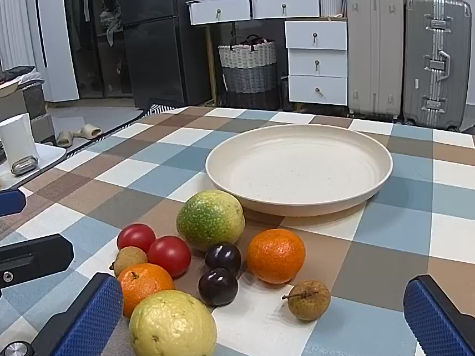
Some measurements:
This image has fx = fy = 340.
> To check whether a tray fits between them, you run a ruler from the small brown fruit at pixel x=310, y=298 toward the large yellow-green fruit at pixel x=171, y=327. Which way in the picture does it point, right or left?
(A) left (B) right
(A) left
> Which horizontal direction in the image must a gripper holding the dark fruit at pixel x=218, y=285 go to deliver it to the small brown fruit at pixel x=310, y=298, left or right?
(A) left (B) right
(B) right
